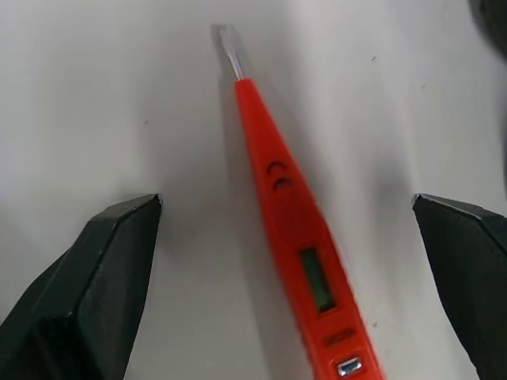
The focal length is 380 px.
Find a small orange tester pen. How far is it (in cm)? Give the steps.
Location: (348, 377)
Edge pixels: (266, 231), (319, 212)
Apparent span = sqrt((319 - 266)^2 + (231 - 212)^2) = 56 px
True span ≈ 1.5 cm
Distance from the camera = focal length * true span / apparent span = 380 * 1.5 / 56 = 10.2 cm
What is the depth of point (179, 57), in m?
0.105
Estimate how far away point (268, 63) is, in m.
0.111
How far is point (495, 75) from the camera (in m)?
0.126
